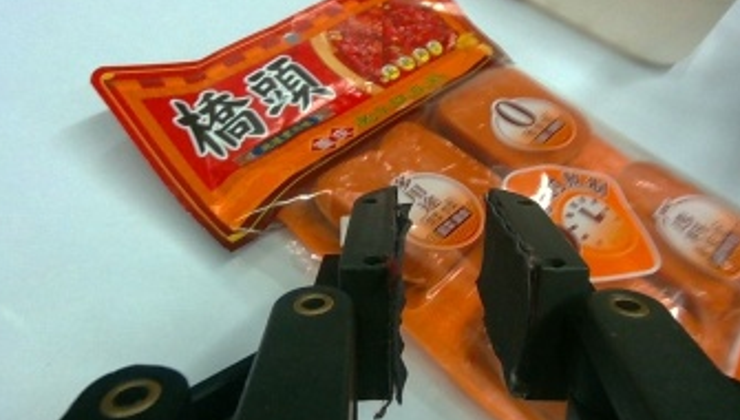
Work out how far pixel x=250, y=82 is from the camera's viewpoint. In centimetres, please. About 20.8 centimeters
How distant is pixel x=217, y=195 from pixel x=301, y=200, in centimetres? About 3.0 centimeters
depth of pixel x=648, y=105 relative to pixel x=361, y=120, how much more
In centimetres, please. About 5.8 centimeters
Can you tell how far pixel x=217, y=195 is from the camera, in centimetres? About 17.3 centimeters
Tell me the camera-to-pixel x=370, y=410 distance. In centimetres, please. About 14.5 centimeters
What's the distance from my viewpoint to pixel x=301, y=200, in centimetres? About 17.2 centimeters
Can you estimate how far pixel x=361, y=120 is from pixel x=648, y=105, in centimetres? About 17.2 centimeters
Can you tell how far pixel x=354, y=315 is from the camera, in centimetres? About 7.2 centimeters
